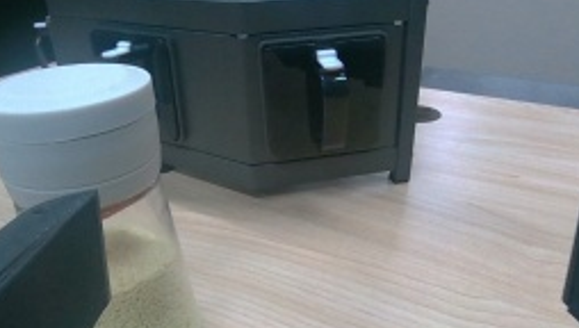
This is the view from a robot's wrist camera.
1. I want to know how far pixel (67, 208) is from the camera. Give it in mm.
81 millimeters.
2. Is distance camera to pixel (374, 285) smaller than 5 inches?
No.
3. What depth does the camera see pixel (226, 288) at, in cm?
26.8 centimeters.
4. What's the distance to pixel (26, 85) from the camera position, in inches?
6.7 inches.
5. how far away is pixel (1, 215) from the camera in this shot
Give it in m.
0.360 meters.
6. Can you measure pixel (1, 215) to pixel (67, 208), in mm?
329 millimeters.
